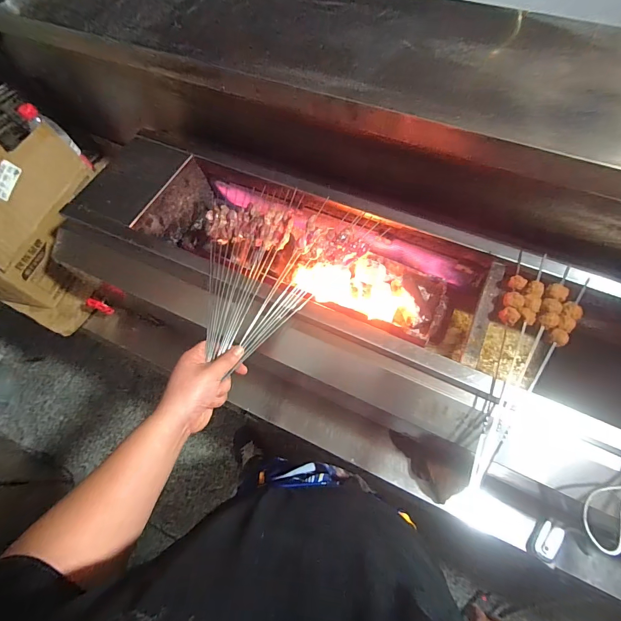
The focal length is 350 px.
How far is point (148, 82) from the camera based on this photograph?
2.398 ft

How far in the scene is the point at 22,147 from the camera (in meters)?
0.727

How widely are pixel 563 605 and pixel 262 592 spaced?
1.424m

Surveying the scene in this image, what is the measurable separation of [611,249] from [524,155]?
26.9cm

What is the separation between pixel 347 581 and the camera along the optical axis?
303 millimetres

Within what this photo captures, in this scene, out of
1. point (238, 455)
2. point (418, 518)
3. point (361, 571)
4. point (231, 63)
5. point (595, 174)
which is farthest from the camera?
point (238, 455)

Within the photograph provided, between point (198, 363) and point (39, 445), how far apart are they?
1.473 m

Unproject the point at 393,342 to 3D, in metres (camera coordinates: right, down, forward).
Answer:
(0.120, 0.046, 0.493)

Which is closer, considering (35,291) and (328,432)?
(328,432)

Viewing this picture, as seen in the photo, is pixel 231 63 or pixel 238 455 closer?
pixel 231 63

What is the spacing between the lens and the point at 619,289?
54.2cm

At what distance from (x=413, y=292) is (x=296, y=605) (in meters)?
0.465

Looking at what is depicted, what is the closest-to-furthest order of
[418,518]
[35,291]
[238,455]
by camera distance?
[35,291] < [418,518] < [238,455]

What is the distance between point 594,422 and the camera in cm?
44.0

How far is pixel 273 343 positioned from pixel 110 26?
22.39 inches

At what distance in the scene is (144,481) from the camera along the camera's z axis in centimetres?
40.0

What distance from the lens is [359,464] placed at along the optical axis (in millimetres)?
640

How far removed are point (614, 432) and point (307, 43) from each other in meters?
0.693

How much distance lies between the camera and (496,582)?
3.778 feet

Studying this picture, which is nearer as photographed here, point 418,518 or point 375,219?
point 375,219

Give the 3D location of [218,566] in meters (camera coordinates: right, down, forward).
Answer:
(-0.074, 0.208, 0.287)

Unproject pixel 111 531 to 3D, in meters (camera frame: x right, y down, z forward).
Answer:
(-0.204, 0.226, 0.367)

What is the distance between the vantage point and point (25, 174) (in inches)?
28.68
